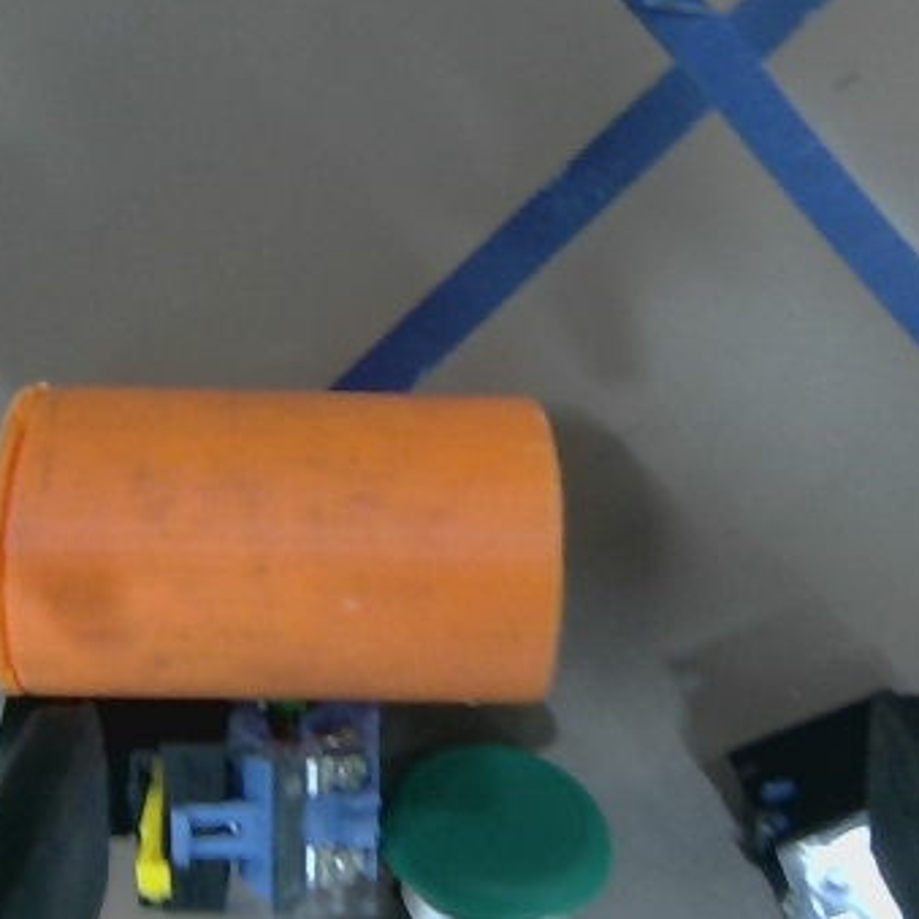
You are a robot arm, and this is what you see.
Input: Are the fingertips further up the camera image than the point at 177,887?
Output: Yes.
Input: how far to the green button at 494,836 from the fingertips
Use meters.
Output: 0.054 m.
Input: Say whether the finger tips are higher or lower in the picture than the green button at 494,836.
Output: Higher.
